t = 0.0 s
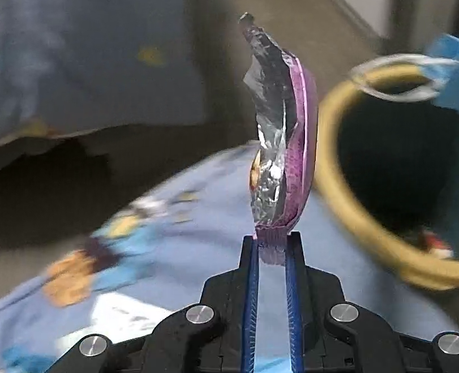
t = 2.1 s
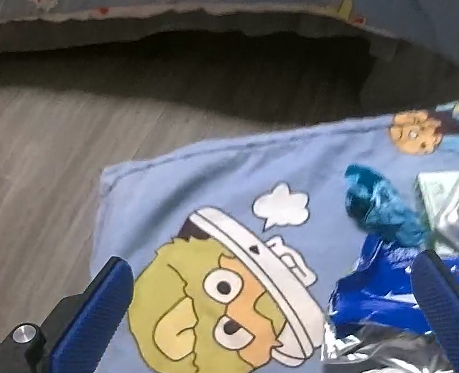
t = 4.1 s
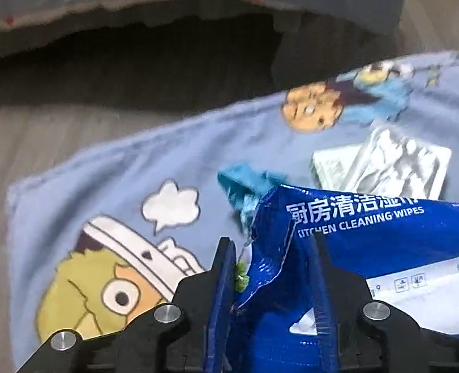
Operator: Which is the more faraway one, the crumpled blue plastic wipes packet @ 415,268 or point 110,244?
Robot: Point 110,244 is farther.
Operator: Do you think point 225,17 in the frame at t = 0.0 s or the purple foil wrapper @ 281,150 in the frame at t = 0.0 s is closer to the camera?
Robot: The purple foil wrapper @ 281,150 in the frame at t = 0.0 s.
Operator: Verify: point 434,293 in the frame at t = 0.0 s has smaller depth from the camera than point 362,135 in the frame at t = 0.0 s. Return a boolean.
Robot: true
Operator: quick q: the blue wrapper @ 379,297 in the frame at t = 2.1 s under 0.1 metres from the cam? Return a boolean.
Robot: false
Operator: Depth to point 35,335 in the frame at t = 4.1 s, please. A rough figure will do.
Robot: Approximately 0.22 metres.
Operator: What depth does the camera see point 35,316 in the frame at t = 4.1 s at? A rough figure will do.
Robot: 0.23 metres from the camera.
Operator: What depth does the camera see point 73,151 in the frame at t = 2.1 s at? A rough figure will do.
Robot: It's roughly 0.71 metres from the lens.
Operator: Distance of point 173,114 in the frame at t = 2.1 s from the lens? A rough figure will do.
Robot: 0.72 metres or so.
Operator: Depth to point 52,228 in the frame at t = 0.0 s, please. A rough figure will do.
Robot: It's about 0.64 metres away.
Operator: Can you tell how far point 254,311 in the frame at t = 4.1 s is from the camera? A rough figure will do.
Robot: Roughly 0.12 metres.
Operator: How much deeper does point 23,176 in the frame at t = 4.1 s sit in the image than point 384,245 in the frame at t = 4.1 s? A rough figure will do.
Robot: 0.49 metres more distance.
